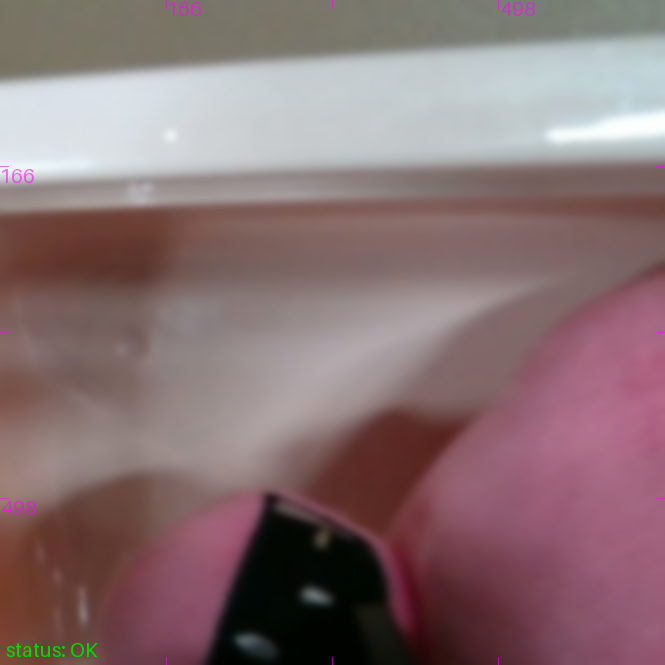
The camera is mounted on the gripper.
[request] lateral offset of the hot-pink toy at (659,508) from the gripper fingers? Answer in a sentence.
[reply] In the left-right direction, the hot-pink toy at (659,508) is displaced from the claw by 0.08 metres right.
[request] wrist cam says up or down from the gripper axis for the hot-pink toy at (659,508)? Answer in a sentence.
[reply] To line up on the hot-pink toy at (659,508), the camera view shows the gripper should go up.
